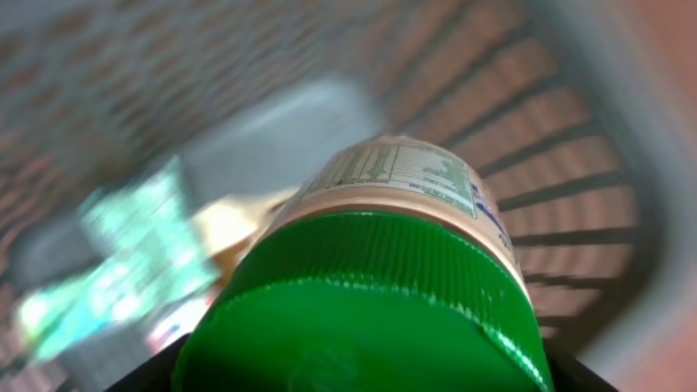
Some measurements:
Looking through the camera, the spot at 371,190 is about 8.7 centimetres away.
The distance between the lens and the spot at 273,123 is 43.2 centimetres.
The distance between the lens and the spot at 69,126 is 28.7 centimetres.
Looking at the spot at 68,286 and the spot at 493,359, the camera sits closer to the spot at 493,359.
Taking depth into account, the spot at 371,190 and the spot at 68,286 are 35.3 centimetres apart.
